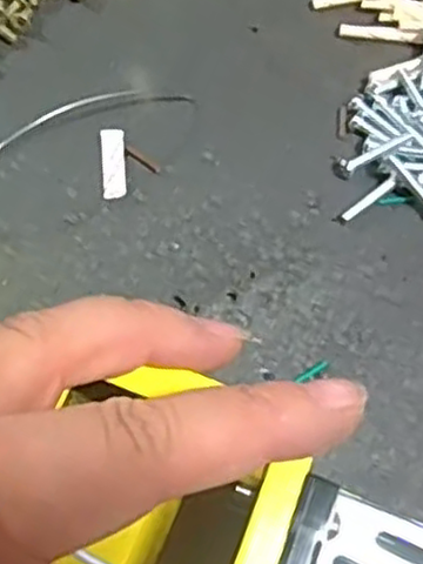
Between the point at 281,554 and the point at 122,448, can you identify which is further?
the point at 281,554

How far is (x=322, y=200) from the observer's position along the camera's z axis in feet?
0.79

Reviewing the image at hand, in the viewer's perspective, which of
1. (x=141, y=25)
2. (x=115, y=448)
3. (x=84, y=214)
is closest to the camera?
(x=115, y=448)

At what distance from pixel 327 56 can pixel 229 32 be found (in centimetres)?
3.3

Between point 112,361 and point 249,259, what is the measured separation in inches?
2.92

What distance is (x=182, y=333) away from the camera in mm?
178

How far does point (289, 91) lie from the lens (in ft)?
0.83

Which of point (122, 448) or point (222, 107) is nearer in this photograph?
point (122, 448)

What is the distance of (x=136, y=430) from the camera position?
0.15 metres

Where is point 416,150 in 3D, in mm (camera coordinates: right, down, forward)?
(61, -39, 241)

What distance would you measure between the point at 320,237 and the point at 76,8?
0.11 m

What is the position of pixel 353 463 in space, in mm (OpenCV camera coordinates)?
(36, 46, 215)

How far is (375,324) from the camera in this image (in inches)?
8.96

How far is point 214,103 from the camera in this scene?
25.1cm

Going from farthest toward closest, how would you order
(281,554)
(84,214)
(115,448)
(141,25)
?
1. (141,25)
2. (84,214)
3. (281,554)
4. (115,448)

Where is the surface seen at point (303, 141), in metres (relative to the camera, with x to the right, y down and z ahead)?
(0.028, -0.044, 0.248)

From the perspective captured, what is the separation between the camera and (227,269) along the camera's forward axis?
0.757 ft

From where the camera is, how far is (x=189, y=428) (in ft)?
0.50

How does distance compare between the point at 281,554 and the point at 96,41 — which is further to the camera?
the point at 96,41

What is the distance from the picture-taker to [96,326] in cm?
16.7

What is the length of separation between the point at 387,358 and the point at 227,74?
102 mm

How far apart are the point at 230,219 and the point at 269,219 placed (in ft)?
0.04

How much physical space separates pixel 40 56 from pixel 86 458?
156mm
